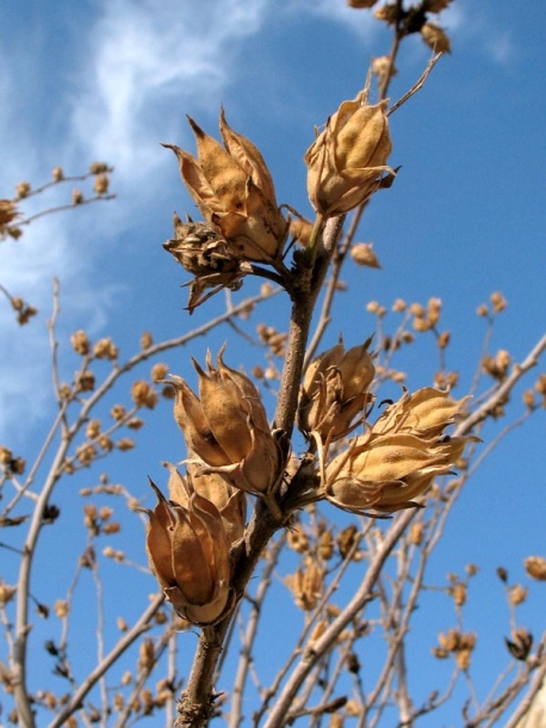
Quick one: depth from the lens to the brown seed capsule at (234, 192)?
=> 7.4 in.
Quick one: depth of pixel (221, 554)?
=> 6.9 in.
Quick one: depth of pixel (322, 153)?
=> 7.5 in.
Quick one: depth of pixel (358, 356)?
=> 7.8 in.
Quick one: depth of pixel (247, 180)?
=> 7.4 in.
